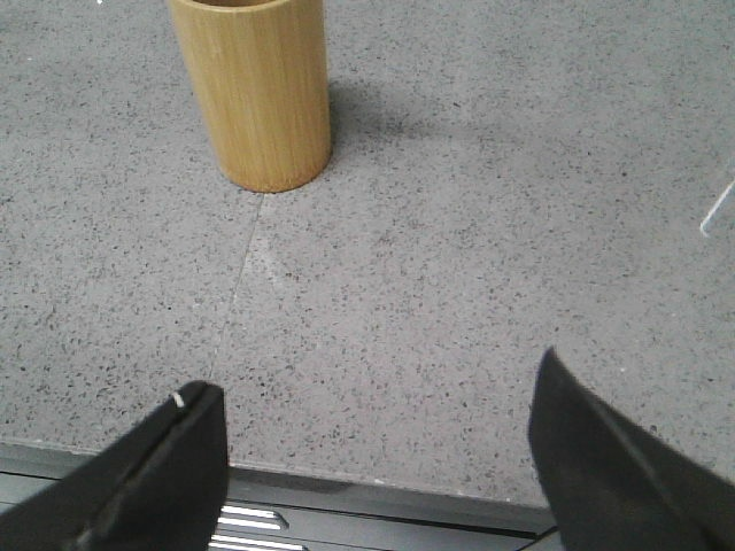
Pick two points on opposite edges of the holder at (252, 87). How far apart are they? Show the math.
Physical size ≈ 7.5 cm
Edges: (196, 98), (327, 90)
Size in pixels = √((327 − 196)² + (98 − 90)²) = 131 px
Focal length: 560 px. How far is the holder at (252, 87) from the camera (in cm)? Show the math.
Depth = focal length × physical size ÷ size in pixels = 560 × 7.5 ÷ 131 = 32.1 cm
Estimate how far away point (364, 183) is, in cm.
38.0
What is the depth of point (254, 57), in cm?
28.7
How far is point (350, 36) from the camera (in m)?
0.469
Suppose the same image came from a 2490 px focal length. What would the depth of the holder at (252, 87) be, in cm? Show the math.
Depth = focal length × physical size ÷ size in pixels = 2490 × 7.5 ÷ 131 = 142.6 cm
